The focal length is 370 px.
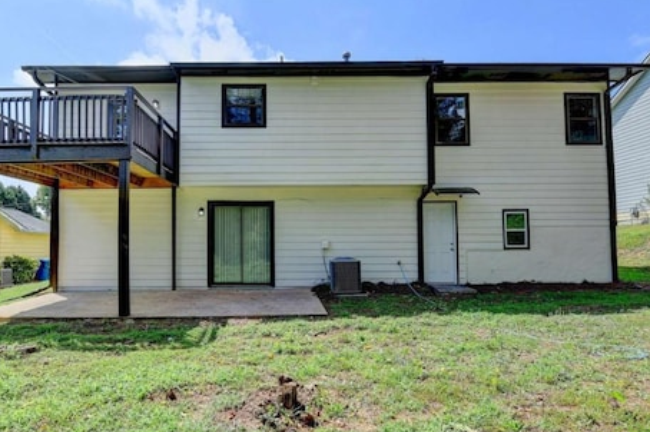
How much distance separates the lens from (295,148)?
8295mm

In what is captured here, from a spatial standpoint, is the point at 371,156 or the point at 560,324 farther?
the point at 371,156

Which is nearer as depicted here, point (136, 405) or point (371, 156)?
point (136, 405)

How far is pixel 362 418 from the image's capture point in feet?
8.85

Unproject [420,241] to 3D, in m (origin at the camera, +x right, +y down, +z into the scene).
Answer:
(2.25, 0.61, 8.97)

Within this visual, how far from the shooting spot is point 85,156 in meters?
5.74

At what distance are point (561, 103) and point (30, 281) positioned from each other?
19.7 metres

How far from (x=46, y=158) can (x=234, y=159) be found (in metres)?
3.46

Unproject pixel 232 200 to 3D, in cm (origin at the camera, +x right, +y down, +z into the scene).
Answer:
(-225, -35, 881)

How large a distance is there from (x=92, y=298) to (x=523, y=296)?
8849mm

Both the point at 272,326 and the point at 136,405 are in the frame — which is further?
the point at 272,326

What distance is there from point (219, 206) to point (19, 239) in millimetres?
13032

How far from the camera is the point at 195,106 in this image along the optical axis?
8183mm

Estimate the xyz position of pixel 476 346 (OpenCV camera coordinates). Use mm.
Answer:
(1760, 1546, 4389)

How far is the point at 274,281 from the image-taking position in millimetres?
8716

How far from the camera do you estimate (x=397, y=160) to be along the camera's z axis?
836 cm

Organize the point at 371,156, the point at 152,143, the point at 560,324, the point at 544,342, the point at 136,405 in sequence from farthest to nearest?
the point at 371,156, the point at 152,143, the point at 560,324, the point at 544,342, the point at 136,405

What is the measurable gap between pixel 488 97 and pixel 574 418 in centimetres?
797

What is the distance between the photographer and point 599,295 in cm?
758

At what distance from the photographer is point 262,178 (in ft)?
26.8

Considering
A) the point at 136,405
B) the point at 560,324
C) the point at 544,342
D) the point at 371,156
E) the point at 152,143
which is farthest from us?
the point at 371,156

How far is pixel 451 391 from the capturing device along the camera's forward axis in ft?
10.4

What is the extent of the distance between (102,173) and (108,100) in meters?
2.02
